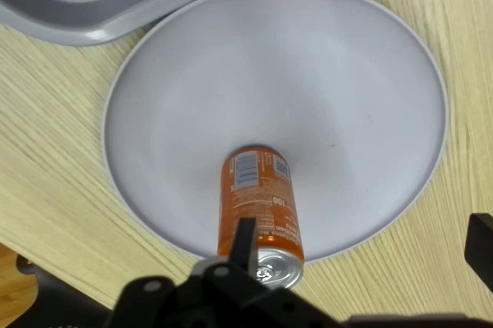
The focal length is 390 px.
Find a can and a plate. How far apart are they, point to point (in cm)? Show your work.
Can: pixel (256, 195), depth ≈ 26.3 cm
Plate: pixel (300, 76), depth ≈ 27.6 cm
Gap across the image ≈ 8.9 cm
Depth gap = 27.6 - 26.3 = 1.3 cm
Distance = sqrt(gap across the image^2 + depth gap^2) = sqrt(8.9^2 + 1.3^2) = 9.0 cm
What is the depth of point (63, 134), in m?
0.286
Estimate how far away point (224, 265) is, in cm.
11.9
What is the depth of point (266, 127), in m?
0.300
